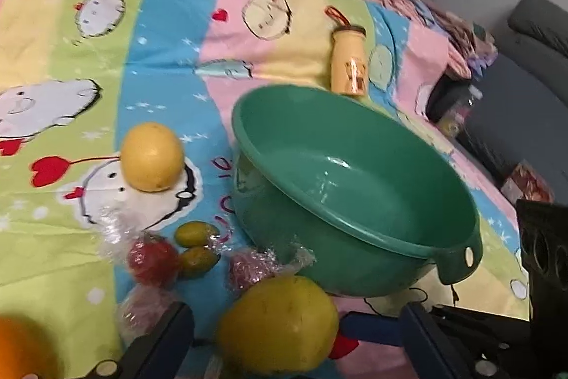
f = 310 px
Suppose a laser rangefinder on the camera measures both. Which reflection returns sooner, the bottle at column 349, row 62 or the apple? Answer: the apple
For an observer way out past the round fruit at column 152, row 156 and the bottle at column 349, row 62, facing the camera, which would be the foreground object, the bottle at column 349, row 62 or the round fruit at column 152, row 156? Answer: the bottle
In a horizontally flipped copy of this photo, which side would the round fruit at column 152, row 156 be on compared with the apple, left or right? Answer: right
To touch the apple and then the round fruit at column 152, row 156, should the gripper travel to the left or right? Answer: left
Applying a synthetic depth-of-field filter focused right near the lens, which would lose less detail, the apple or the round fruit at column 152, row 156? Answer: the apple
